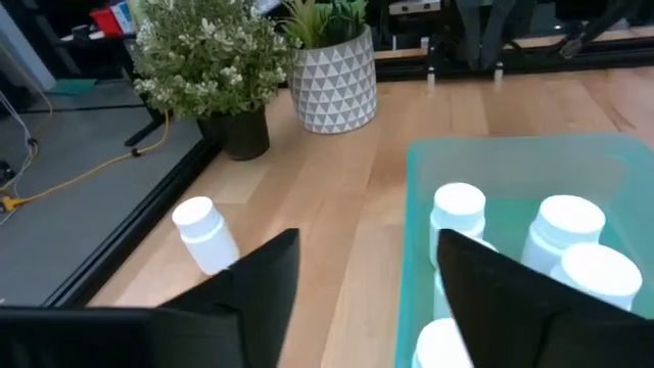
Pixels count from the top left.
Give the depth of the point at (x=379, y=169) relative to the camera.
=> 41.4 centimeters
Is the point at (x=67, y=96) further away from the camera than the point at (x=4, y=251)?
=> Yes
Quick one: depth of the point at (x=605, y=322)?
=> 4.7 centimeters
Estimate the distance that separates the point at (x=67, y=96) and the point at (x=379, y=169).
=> 502.2 centimeters
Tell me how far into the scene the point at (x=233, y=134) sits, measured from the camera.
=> 44.7 centimeters
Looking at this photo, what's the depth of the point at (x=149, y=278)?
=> 33.1 centimeters
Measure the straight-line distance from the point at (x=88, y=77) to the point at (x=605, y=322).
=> 532.7 centimeters
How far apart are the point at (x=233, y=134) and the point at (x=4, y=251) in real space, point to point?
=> 231.1 centimeters
